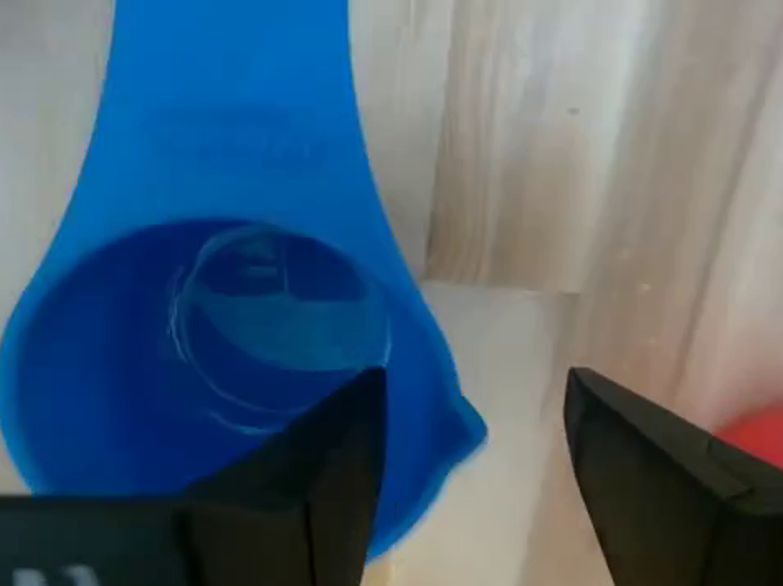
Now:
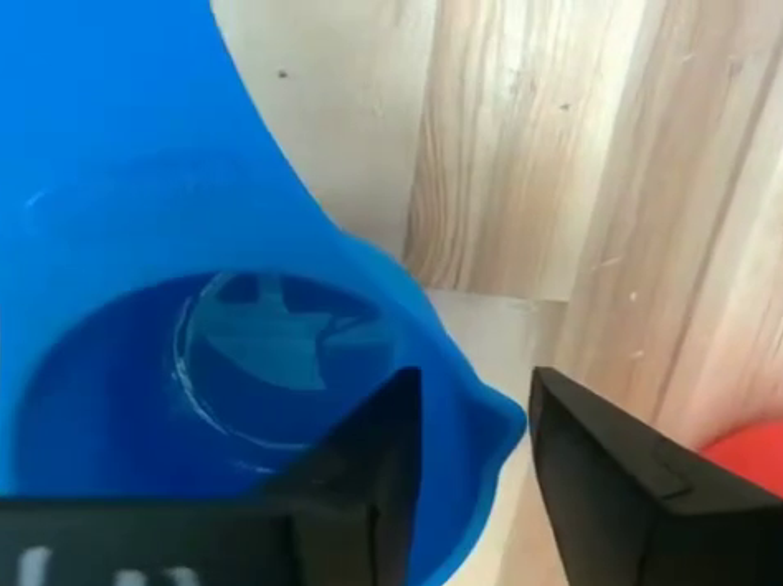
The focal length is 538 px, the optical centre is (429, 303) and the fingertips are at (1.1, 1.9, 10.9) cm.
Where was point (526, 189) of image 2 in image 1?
[537, 191]
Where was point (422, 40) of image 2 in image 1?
[439, 57]
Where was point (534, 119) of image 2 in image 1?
[544, 125]
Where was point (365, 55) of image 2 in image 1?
[389, 73]
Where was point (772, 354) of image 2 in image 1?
out of view
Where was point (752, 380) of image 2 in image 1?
[765, 366]
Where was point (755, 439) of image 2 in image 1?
[772, 425]
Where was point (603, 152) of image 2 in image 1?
[610, 153]
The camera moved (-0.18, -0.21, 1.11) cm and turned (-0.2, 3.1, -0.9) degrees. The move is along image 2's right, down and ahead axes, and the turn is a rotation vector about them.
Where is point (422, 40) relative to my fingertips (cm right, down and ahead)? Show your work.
Match in image 1: (439, 57)
Lens distortion: small
With the camera's turn undone = (439, 57) rotated by (0.2, -3.1, 0.9) degrees = (414, 55)
Parallax in y = 55 − 40 = 15 px
Pixels from centre = 55 − 303 = -248 px
Depth = (focal length × move down − pixels from centre × move ahead) ÷ parallax = (538 × (-0.21) − (-248) × 1.11) ÷ 15 = (-112.98 − (-275.28)) ÷ 15 = 162.3 ÷ 15 = 10.8 cm
Right of the camera = (x − centre x) × depth ÷ focal length = (422 − 429) × 10.8 ÷ 538 = -0.1 cm
Down from the camera = (y − centre y) × depth ÷ focal length = (40 − 303) × 10.8 ÷ 538 = -5.3 cm
From the fingertips = (right, down, depth) − fingertips = (-0.1, -5.3, 10.8) − (1.1, 1.9, 10.9) = (-1.2, -7.2, -0.1) cm
Between the fingers? no
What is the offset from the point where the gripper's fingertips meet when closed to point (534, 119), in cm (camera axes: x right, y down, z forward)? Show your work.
Match in image 1: (544, 125)
Lens distortion: small
With the camera's turn undone = (544, 125) rotated by (0.2, -3.1, 0.9) degrees = (517, 126)
Parallax in x = 517 − 534 = -17 px
Pixels from centre = 517 − 429 = 88 px
Depth = (focal length × move right − pixels from centre × move ahead) ÷ parallax = (538 × (-0.18) − 88 × 1.11) ÷ (-17) = (-96.84 − 97.68) ÷ (-17) = -194.52 ÷ (-17) = 11.4 cm
Right of the camera = (x − centre x) × depth ÷ focal length = (534 − 429) × 11.4 ÷ 538 = 2.2 cm
Down from the camera = (y − centre y) × depth ÷ focal length = (119 − 303) × 11.4 ÷ 538 = -3.9 cm
From the fingertips = (right, down, depth) − fingertips = (2.2, -3.9, 11.4) − (1.1, 1.9, 10.9) = (1.1, -5.8, 0.5) cm
Between the fingers? no
